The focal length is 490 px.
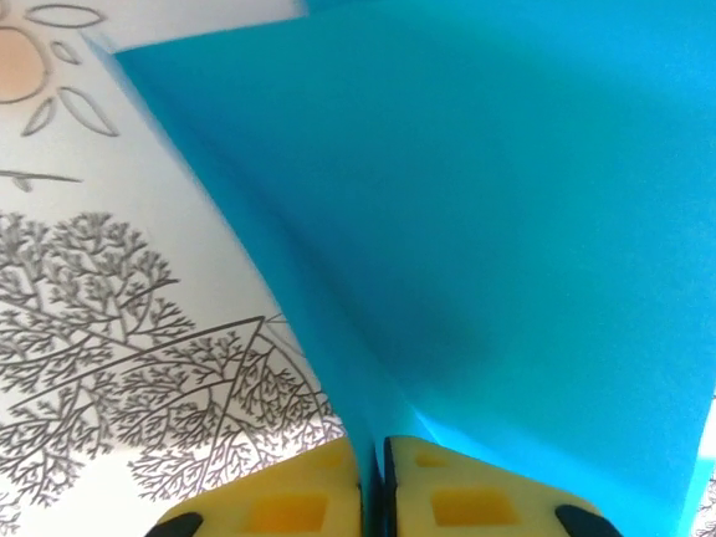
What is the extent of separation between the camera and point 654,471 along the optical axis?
0.127 m

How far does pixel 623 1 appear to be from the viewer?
9.4 cm

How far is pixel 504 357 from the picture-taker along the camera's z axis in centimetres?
11.0

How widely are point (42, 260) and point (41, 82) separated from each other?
0.030 meters

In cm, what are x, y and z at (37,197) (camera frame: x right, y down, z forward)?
(-5.6, -1.2, 8.5)

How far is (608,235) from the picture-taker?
0.107m

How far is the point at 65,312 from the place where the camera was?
0.090 m

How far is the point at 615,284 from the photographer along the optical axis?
0.362 ft

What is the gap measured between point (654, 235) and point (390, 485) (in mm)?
84

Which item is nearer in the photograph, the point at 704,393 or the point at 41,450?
the point at 41,450

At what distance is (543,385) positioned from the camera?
0.114 m

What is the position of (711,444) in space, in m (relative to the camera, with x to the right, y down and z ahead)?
(0.098, 0.049, 0.129)

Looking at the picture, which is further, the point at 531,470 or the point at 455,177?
the point at 531,470

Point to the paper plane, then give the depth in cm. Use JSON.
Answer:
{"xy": [490, 228], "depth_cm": 10.2}

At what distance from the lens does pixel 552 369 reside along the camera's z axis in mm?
113

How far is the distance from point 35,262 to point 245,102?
0.047 m
